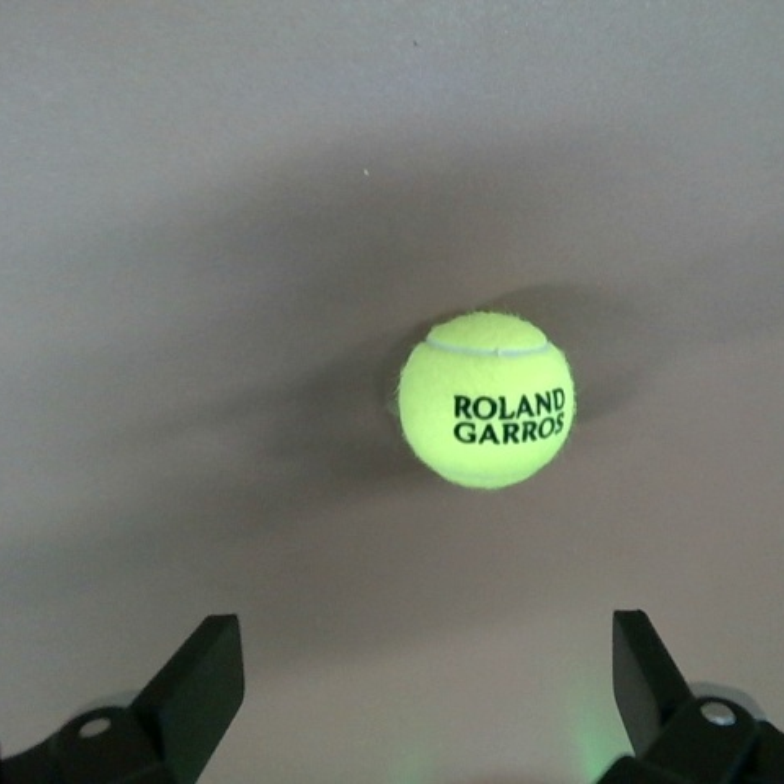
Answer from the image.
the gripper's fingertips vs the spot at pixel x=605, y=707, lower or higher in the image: Higher
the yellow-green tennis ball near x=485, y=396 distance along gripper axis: 6.0 cm
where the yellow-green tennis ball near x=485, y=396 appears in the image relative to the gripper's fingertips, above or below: Above
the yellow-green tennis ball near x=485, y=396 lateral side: Right
